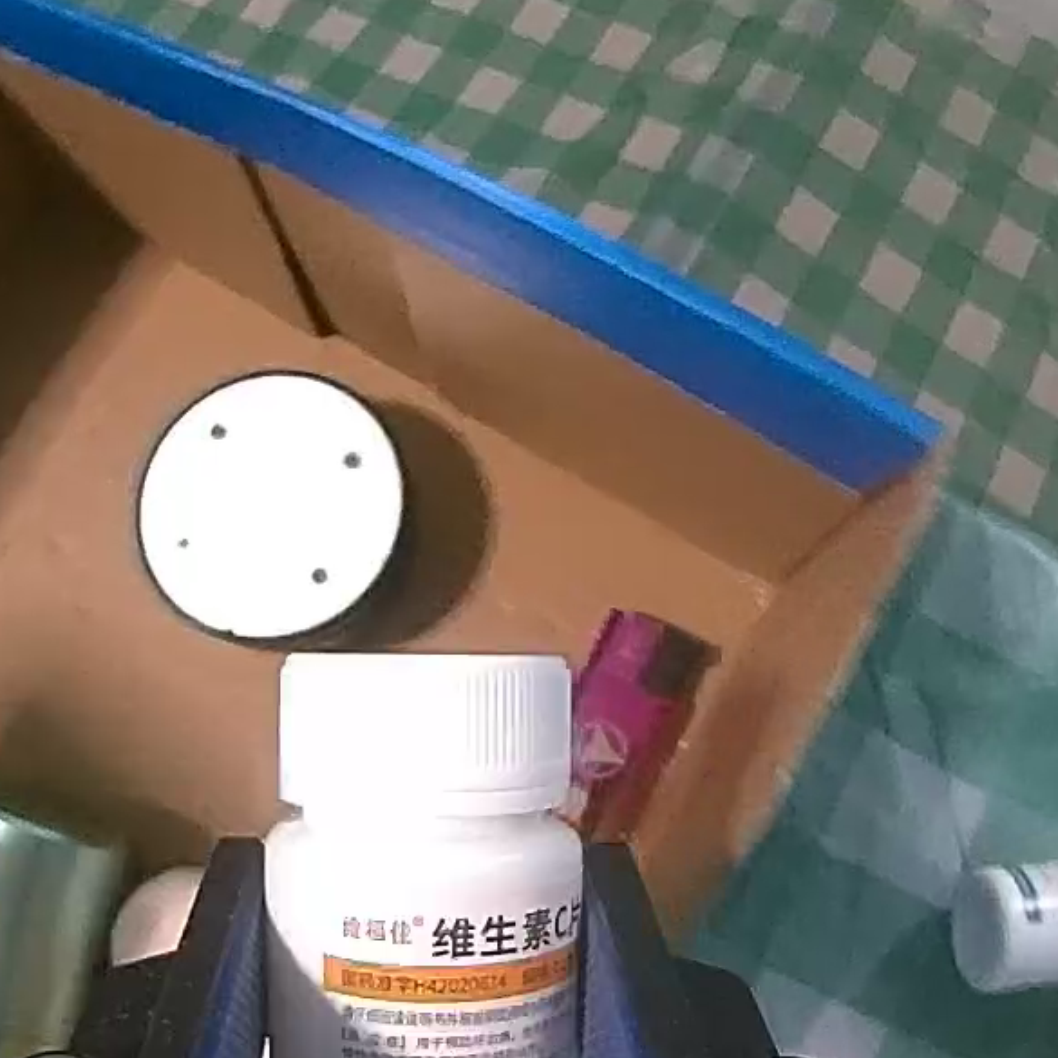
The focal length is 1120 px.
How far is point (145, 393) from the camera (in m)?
0.27
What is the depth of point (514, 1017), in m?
0.10
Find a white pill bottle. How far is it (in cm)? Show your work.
Position in the image: (420, 874)
Edges: (272, 943), (576, 943)
Span in pixels = 576 − 272 = 304 px
Actual span ≈ 2.8 cm
Depth = focal length × actual span ÷ span in pixels = 1120 × 2.8 ÷ 304 = 10.3 cm
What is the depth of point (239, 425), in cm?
23.5
